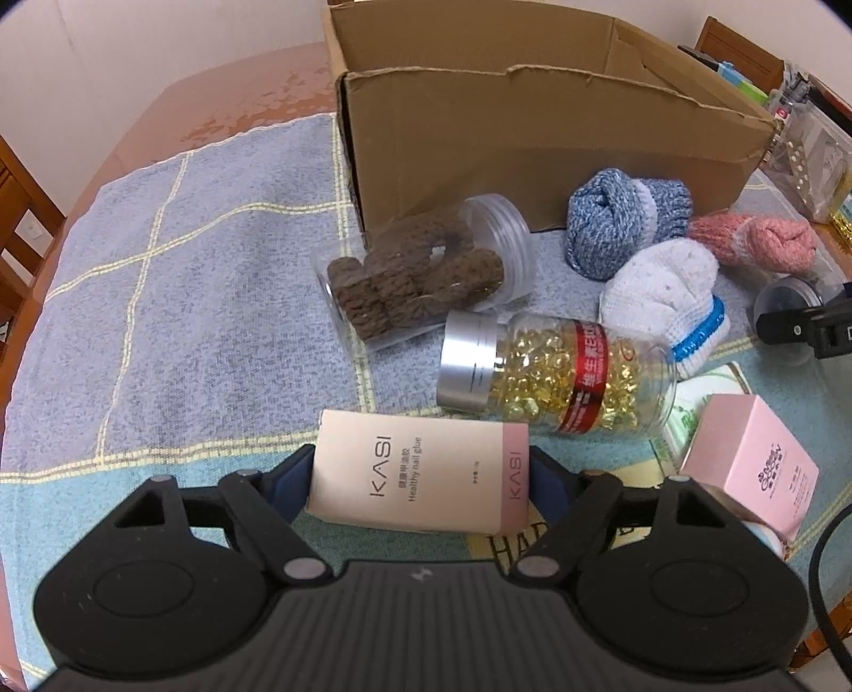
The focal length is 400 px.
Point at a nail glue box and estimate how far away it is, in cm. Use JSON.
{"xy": [421, 482], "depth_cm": 12.5}
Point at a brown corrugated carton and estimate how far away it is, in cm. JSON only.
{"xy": [533, 123], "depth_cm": 15.0}
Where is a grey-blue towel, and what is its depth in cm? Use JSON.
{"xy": [187, 277], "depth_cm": 20.9}
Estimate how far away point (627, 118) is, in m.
0.15
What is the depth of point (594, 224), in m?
0.18
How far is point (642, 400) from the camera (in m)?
0.13
